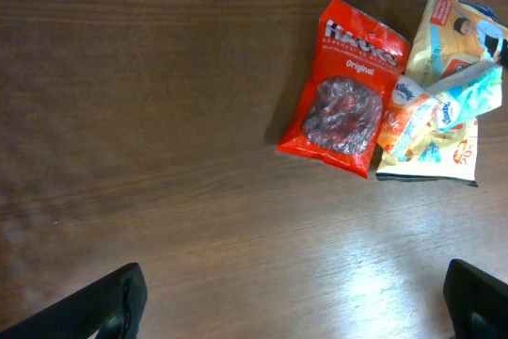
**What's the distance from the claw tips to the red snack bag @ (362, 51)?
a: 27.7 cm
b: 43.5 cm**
a: 27.7 cm

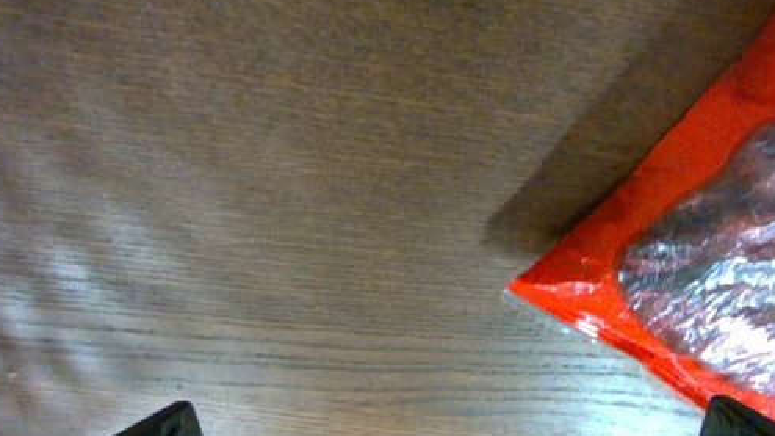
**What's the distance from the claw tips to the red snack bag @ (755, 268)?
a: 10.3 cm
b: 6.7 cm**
a: 10.3 cm

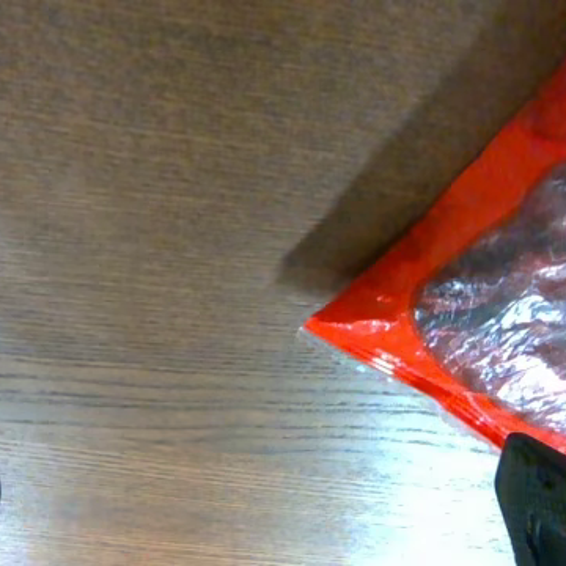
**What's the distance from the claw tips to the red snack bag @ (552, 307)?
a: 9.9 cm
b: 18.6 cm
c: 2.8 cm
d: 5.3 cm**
a: 9.9 cm

